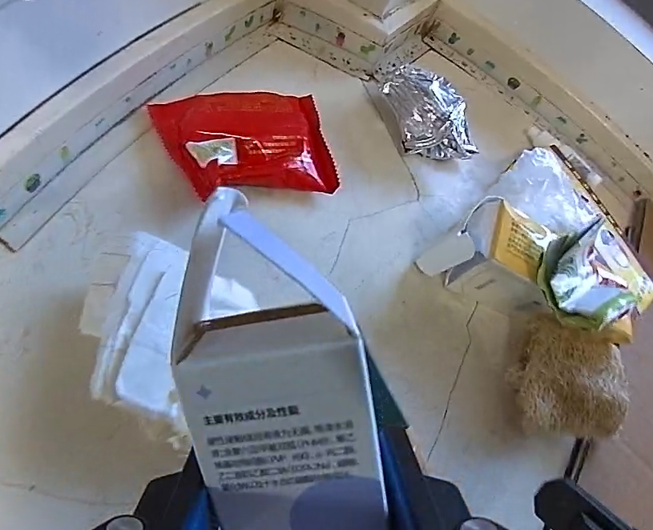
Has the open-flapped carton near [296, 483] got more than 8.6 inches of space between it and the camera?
no
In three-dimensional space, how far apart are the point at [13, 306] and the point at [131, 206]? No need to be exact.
3 inches
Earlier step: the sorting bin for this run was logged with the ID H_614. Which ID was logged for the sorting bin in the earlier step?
The sorting bin was logged with the ID H_614.
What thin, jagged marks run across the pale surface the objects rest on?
Cracks
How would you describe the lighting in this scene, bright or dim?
Bright
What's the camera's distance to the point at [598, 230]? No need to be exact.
10 inches
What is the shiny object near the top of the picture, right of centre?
Crumpled silver foil
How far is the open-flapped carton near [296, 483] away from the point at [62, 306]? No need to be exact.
6 inches
